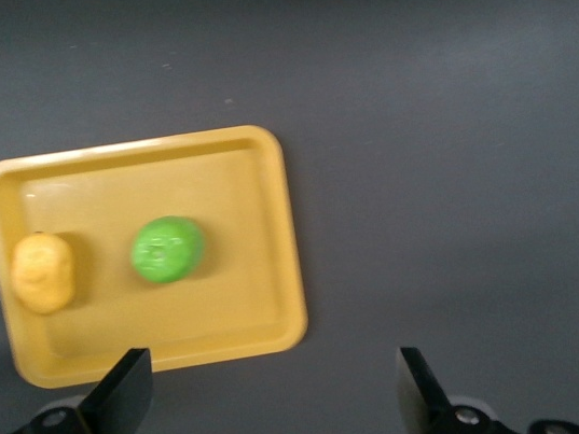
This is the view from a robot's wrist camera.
From the viewpoint of this photo, pixel (142, 165) is 48.4 cm away.
In camera coordinates, pixel (479, 213) has a depth of 51.6 cm.
The depth of pixel (523, 354) is 54.0 cm.
